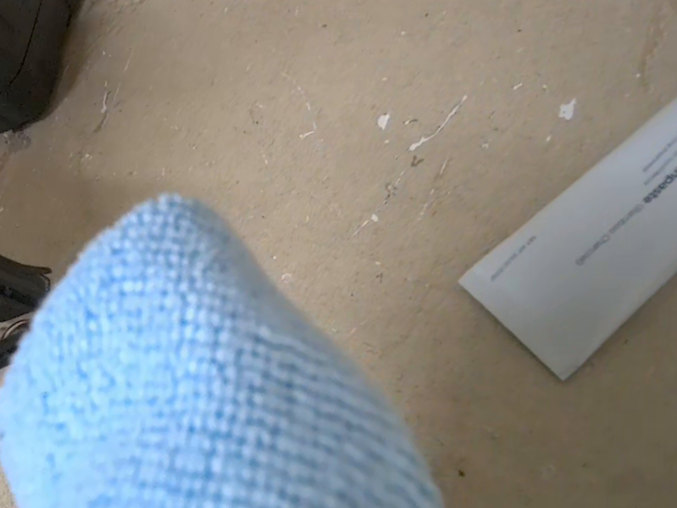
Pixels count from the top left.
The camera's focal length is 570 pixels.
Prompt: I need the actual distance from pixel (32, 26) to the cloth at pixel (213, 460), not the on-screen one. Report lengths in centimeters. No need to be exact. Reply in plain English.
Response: 40 cm or so.

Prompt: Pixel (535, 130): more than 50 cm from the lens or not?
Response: No

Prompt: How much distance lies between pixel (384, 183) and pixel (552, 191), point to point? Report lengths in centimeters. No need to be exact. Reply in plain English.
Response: Close to 6 cm.

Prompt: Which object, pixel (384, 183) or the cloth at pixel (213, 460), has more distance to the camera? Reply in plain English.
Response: Pixel (384, 183) is more distant.

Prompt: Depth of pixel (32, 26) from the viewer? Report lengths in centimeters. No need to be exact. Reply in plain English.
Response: That's 37 cm.

